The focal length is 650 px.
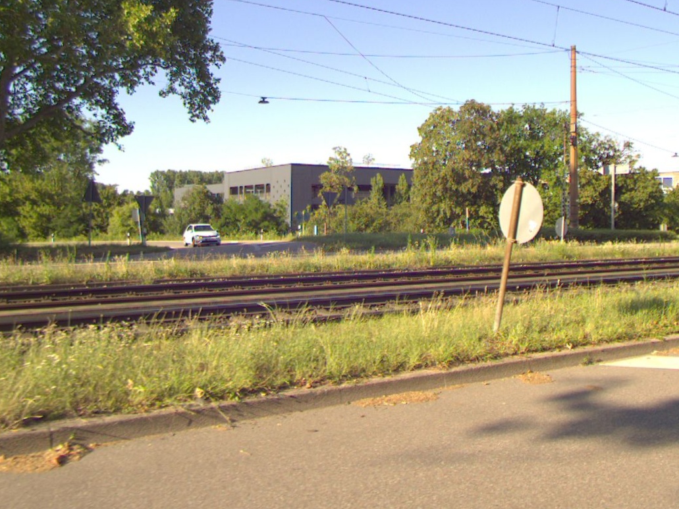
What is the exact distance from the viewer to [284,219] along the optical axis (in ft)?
246

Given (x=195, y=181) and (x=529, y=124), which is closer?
(x=529, y=124)

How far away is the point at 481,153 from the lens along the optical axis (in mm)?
55352

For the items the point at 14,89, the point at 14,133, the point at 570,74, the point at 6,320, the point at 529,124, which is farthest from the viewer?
the point at 529,124

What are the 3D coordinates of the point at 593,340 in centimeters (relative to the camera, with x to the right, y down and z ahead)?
(252, 81, 658)

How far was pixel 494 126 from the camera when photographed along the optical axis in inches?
2247

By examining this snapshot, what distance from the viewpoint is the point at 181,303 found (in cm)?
944

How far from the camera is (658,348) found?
6.89m

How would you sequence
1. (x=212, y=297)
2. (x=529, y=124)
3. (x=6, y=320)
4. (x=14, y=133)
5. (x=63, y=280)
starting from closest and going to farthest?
(x=6, y=320) < (x=212, y=297) < (x=63, y=280) < (x=14, y=133) < (x=529, y=124)

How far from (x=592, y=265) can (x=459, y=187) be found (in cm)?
4401

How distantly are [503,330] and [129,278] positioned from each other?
7.98 metres

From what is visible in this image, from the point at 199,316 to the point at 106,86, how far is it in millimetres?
24366

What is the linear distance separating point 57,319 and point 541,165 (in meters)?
54.8

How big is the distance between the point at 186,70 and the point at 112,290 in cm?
2153

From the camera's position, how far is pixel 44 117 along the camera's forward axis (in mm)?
28339

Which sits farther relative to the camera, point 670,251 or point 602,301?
point 670,251

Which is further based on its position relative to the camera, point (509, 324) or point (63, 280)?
point (63, 280)

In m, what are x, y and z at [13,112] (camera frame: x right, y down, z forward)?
(-15.87, -6.60, 30.84)

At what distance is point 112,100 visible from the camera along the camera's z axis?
3110 centimetres

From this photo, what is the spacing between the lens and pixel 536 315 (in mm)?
7258

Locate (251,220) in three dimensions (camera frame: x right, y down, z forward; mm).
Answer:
(-10066, -3758, 73842)

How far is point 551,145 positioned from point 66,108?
4057cm

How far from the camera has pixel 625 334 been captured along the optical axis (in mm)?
6939
